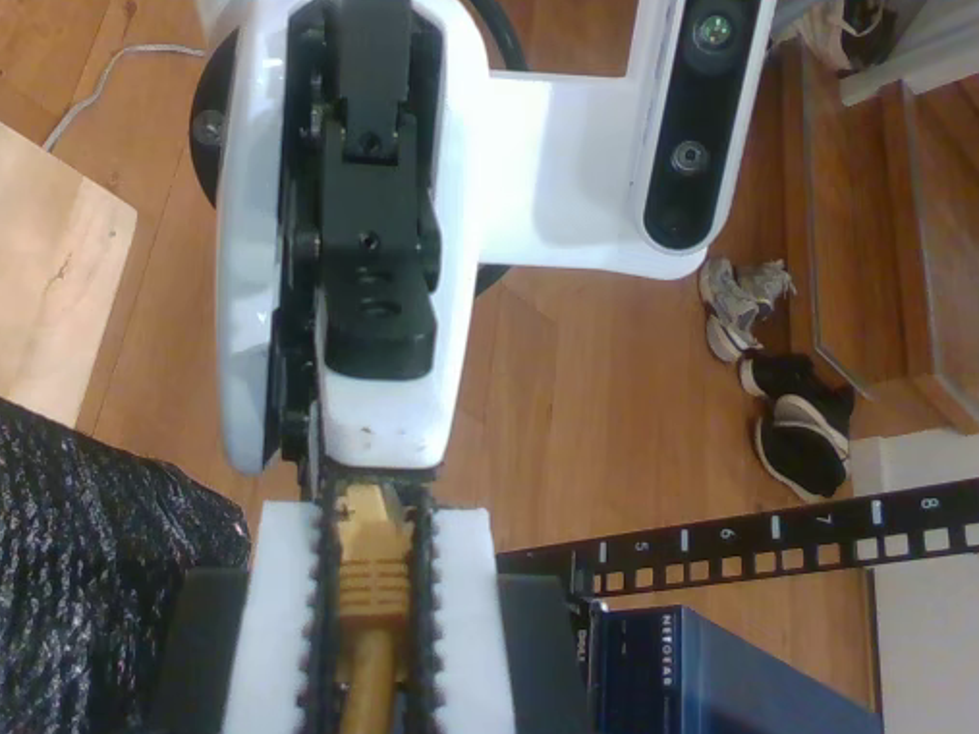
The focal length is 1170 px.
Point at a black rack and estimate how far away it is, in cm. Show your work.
Location: (757, 534)
Opposite edges: (742, 516), (750, 581)
Size in pixels = sqrt((750 - 742)^2 + (581 - 516)^2) = 65 px
True size: about 2.8 cm
Distance from the camera = focal length * true size / size in pixels = 1170 * 2.8 / 65 = 50.4 cm
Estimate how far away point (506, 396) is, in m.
2.26
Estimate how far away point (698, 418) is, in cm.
279.1
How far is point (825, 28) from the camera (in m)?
3.58
